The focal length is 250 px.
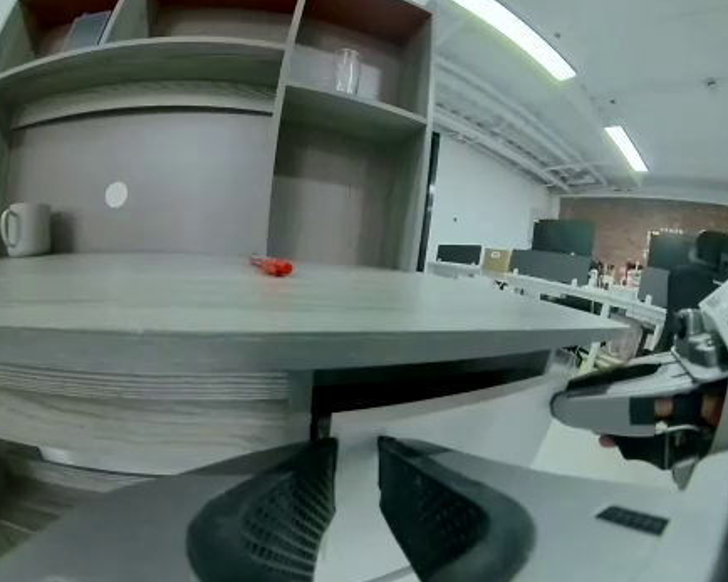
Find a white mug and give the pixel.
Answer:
(20, 230)

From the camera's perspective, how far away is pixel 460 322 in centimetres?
9.5

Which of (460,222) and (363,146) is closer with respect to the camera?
(363,146)

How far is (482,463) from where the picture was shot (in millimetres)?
74

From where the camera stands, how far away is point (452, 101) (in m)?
2.795

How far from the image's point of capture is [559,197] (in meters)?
4.357

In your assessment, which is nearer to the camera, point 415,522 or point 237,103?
point 415,522

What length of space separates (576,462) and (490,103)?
133.42 inches

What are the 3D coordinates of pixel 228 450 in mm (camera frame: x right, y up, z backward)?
(-68, -78, -102)

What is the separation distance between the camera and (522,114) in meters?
2.533

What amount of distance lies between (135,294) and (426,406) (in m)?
0.153

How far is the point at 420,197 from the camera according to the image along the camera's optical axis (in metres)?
0.435

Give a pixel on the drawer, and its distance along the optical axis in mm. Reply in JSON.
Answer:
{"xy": [463, 415], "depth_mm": 120}

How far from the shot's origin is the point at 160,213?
1.266 feet

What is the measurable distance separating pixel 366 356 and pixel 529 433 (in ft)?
0.533

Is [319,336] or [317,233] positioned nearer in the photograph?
[319,336]

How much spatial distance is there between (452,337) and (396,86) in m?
0.624

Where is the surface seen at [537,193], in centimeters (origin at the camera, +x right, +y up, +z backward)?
(325.3, 189.5, -416.9)

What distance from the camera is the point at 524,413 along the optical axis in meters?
0.140
